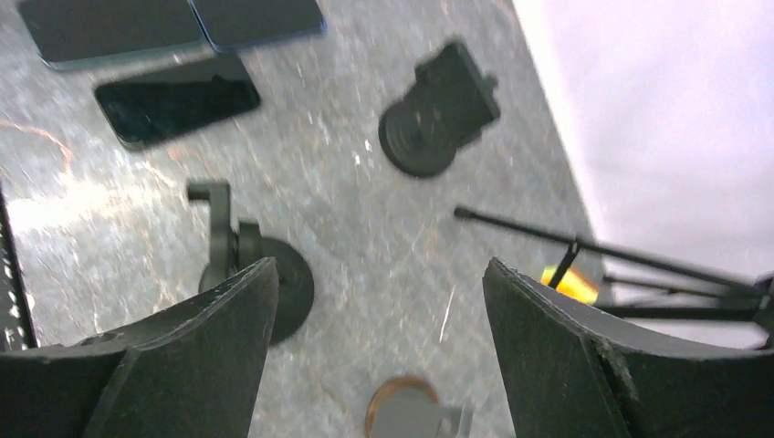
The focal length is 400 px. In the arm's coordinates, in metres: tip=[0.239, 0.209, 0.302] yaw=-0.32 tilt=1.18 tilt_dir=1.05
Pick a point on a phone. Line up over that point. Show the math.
Phone: pixel (160, 104)
Going straight down, the gripper lands at: (261, 298)
Error right in the picture ≈ -0.115 m
Error up in the picture ≈ 0.188 m
Picture right, in the arm's axes = (cos(yaw), sin(yaw)) = (cos(-0.32), sin(-0.32)) = (0.949, -0.315)
Picture up, in the arm's axes = (-sin(yaw), cos(yaw)) = (0.315, 0.949)
Move = error right × picture right + error up × picture up = -0.115 × (0.949, -0.315) + 0.188 × (0.315, 0.949) = (-0.050, 0.215) m
New position = tip + move = (0.239, 0.209) + (-0.050, 0.215) = (0.189, 0.424) m
Length of the move = √((-0.050)² + 0.215²) = 0.221 m
Lined up before the move (within 0.02 m)? 0.221 ≥ 0.02, so no
